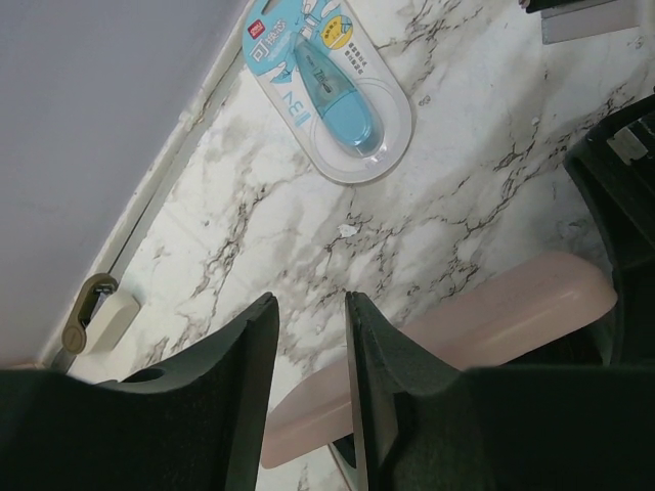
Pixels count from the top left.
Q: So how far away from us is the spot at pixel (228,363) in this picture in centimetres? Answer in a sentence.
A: From the viewpoint of this photo, the spot at pixel (228,363) is 8 cm away.
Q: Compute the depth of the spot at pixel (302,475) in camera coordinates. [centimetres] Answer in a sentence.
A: Relative to the camera, the spot at pixel (302,475) sits at a depth of 26 cm.
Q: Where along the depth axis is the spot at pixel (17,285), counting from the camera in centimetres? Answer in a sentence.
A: Measured from the camera, the spot at pixel (17,285) is 32 cm away.
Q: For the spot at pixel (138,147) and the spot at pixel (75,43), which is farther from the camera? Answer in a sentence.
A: Of the spot at pixel (138,147) and the spot at pixel (75,43), the more distant from the viewpoint is the spot at pixel (138,147).
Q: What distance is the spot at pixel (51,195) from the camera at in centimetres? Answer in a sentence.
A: The camera sees the spot at pixel (51,195) at a depth of 29 cm.
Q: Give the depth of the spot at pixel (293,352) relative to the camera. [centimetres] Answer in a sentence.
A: The spot at pixel (293,352) lies at roughly 27 cm from the camera.
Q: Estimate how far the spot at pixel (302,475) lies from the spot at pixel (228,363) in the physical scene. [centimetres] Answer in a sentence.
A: The spot at pixel (228,363) and the spot at pixel (302,475) are 21 cm apart.
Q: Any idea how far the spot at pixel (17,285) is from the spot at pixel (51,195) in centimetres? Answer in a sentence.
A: In the real scene, the spot at pixel (17,285) and the spot at pixel (51,195) are separated by 9 cm, point to point.
